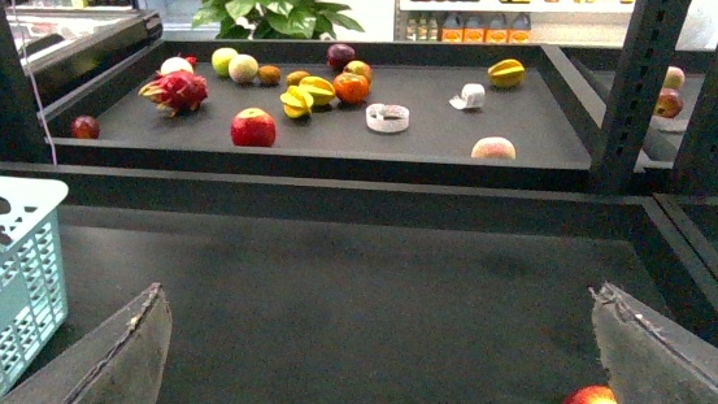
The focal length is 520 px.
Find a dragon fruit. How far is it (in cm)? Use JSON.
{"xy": [178, 90], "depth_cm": 120.2}
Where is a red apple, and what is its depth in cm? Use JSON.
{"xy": [253, 125], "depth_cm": 104.0}
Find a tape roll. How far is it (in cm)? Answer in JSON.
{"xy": [386, 118], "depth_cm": 116.4}
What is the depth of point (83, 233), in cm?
84.0
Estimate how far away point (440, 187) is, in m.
0.82
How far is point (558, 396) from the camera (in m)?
0.56
